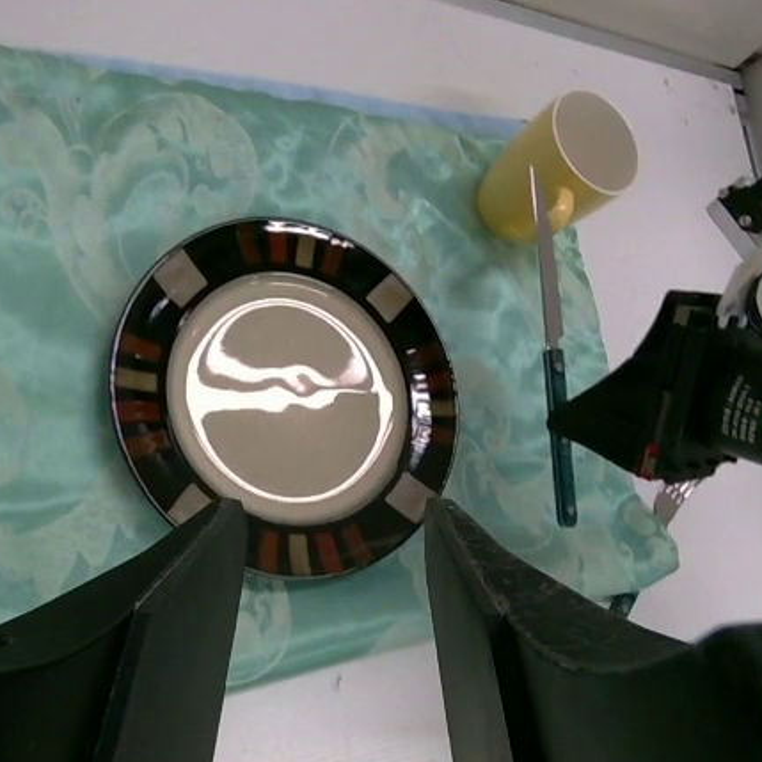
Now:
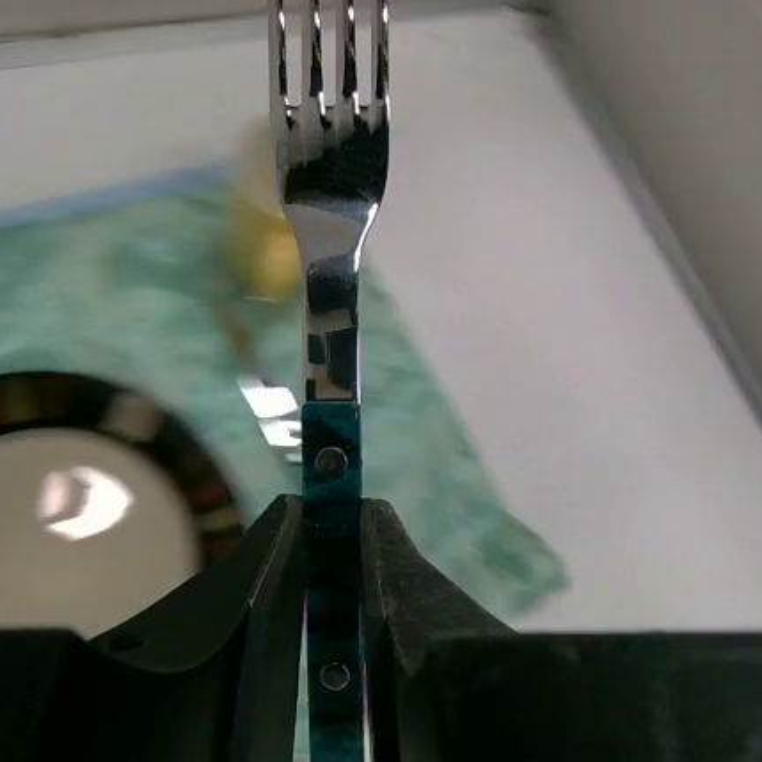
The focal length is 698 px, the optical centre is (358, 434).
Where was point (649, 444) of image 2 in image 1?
[751, 481]
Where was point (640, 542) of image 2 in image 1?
[728, 558]
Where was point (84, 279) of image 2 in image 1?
[371, 170]
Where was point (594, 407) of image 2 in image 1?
hidden
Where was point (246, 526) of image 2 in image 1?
[452, 422]
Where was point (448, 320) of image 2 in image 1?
[627, 318]
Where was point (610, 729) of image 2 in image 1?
on the gripper
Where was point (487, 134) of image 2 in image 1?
[688, 177]
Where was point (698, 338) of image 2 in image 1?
out of view
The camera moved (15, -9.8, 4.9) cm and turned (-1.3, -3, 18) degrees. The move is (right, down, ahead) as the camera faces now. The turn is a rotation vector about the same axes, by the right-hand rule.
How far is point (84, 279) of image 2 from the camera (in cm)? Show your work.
Match in image 1: (371, 170)
Lens distortion: small
Without the rotation = (371, 170) rotated by (1.3, 3, -18) degrees = (322, 155)
Disparity in x = 322 - 84 = 238 px
Pixels from centre = 322 - 358 = -36 px
Depth = (focal length × move right - pixels from centre × move ahead) / disparity = (698 × 15 - (-36) × 4.9) / 238 = (10470 - (-176.4)) / 238 = 10646.4 / 238 = 44.7 cm
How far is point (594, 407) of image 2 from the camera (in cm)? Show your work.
Match in image 1: hidden, so can't triangulate
Estimated depth ≈ 55.7 cm
